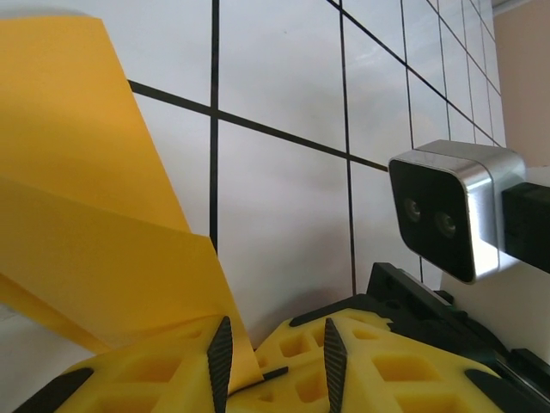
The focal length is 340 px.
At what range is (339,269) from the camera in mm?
192

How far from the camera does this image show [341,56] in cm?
21.7

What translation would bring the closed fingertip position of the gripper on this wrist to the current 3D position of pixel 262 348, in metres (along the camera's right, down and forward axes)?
(-0.006, 0.019, 0.034)

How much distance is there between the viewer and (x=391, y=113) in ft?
0.856

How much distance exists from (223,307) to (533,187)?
0.097 metres

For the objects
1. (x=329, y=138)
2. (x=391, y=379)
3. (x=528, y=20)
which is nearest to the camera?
(x=391, y=379)

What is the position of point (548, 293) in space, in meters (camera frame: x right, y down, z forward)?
(0.086, 0.027, 0.105)

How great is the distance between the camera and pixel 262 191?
0.156 m

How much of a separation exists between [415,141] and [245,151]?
0.196m

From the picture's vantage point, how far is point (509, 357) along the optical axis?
0.117 meters

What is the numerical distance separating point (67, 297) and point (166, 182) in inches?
1.92

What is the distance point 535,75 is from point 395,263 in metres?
0.607

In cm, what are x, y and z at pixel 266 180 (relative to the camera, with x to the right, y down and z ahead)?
(-0.3, -1.3, 15.9)

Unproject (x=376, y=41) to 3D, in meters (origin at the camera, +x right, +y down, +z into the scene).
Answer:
(0.079, -0.127, 0.257)

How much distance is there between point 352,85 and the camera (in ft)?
0.733

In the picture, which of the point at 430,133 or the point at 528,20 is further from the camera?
the point at 528,20

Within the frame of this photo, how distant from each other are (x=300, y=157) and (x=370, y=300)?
0.079 meters

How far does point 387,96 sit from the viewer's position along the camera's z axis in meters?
0.259

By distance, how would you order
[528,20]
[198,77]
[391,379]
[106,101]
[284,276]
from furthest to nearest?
[528,20]
[284,276]
[198,77]
[106,101]
[391,379]

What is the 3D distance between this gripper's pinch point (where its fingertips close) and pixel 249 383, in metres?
0.032

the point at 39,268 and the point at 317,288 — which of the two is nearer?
the point at 39,268

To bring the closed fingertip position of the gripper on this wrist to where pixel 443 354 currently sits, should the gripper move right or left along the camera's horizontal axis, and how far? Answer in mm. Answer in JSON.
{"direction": "right", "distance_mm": 34}

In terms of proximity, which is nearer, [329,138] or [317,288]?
[317,288]

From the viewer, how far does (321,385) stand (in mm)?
111

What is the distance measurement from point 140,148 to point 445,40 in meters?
0.400

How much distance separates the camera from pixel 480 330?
5.11 inches

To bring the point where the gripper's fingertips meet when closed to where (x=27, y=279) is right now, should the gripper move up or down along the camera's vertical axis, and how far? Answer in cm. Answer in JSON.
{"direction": "up", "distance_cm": 1.7}
